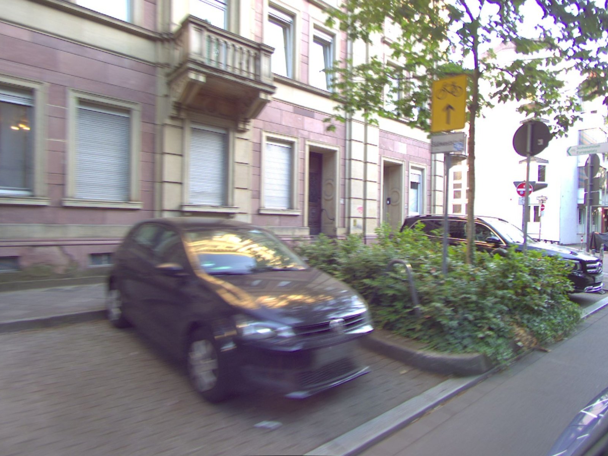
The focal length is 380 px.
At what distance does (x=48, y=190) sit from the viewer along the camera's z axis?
675cm

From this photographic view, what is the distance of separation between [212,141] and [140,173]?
1891mm

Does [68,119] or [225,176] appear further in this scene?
[225,176]

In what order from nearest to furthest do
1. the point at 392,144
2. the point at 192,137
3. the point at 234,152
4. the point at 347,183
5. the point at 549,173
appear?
the point at 192,137
the point at 234,152
the point at 347,183
the point at 392,144
the point at 549,173

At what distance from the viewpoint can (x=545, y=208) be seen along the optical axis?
28159 mm

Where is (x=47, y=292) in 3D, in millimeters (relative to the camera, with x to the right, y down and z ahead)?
(-4276, 1028, 6139)

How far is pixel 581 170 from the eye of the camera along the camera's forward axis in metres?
31.0

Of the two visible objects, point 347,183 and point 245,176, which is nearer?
point 245,176

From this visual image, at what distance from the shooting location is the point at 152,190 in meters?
8.04

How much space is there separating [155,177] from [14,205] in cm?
256

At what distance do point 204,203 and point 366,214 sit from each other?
594cm

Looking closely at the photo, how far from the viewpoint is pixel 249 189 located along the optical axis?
9.60 m

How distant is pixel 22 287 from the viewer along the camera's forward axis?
20.9 feet

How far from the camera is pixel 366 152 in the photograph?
12738mm

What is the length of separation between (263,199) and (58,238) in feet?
15.8

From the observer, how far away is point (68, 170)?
22.8ft

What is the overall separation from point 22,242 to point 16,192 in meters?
0.91

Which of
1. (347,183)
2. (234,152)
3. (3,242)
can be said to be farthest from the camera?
(347,183)

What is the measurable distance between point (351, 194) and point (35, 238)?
859 cm

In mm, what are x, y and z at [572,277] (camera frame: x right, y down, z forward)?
(4499, 800, 6511)

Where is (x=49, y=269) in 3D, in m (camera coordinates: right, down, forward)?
(-4.62, 0.72, 6.68)

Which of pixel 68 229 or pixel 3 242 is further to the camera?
pixel 68 229

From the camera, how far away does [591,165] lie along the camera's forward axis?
30.4 metres
